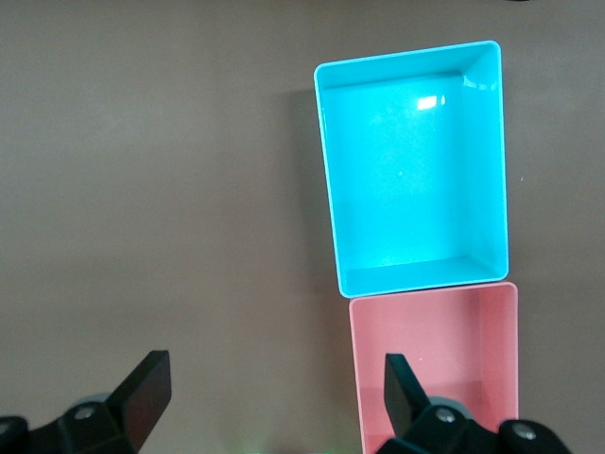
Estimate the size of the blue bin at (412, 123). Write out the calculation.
True size ≈ 32.0 cm
Opposite edges: (406, 52), (432, 287)
Apparent size = √((432 - 406)² + (287 - 52)²) = 236 px
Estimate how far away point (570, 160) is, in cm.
57.9
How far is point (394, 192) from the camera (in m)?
0.594
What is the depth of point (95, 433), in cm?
9.7
